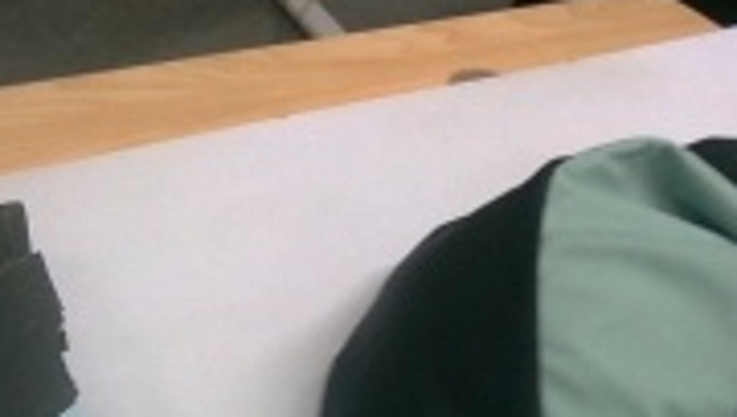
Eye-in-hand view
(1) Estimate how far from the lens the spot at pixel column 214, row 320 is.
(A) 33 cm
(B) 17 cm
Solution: A
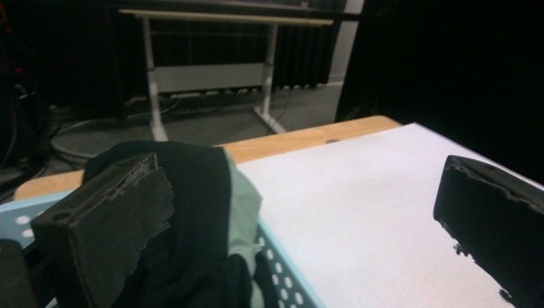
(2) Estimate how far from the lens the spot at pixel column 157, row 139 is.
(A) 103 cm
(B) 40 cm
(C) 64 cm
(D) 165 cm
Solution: D
